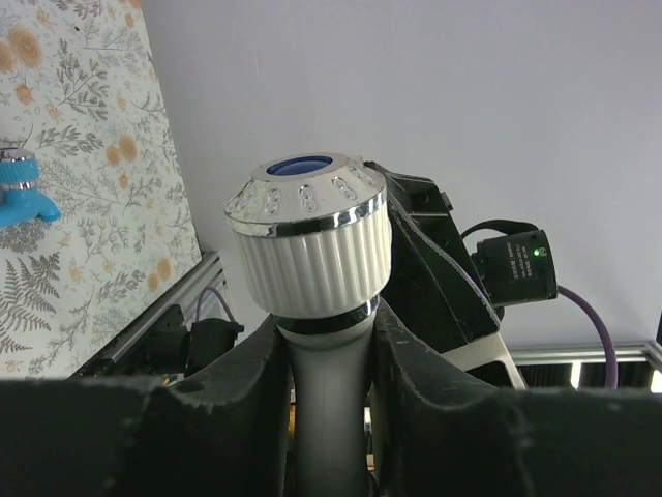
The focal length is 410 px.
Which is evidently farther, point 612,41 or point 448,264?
point 612,41

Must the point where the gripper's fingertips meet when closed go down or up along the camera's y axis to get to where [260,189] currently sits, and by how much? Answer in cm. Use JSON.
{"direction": "up", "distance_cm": 3.3}

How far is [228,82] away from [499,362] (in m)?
0.70

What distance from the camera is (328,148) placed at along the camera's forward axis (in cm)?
78.4

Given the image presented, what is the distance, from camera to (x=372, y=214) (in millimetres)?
89

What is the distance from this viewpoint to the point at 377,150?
2.543 ft

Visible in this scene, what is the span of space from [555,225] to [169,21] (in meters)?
0.82

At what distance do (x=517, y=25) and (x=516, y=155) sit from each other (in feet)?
0.72

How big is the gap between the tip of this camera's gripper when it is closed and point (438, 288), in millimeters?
101

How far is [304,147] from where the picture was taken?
2.582ft

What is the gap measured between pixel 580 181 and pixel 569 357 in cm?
38.7

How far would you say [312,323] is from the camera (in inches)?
3.82

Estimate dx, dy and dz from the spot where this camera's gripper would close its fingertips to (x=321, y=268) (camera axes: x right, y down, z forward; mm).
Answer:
(-1, -16, -61)

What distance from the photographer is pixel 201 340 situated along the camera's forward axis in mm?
580

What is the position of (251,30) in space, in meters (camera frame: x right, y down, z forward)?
(-0.152, -0.390, 0.716)

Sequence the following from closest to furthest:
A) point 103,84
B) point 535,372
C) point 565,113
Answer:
point 103,84, point 565,113, point 535,372

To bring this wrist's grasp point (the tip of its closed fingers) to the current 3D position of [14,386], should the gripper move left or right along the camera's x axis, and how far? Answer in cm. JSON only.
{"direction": "left", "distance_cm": 2.5}

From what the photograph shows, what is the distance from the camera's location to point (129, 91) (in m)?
0.62

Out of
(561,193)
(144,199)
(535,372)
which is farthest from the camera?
(535,372)

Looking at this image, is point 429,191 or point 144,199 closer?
point 429,191

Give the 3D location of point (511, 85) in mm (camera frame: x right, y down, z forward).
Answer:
(306, -288, 707)

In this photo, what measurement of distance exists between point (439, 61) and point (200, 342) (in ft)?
2.00

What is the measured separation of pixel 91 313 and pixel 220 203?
1.264ft

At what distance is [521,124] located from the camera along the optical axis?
730 millimetres

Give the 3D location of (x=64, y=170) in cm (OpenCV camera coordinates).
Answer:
(-33.1, -9.6, 48.7)

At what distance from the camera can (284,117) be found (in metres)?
0.77

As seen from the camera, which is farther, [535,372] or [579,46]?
[535,372]
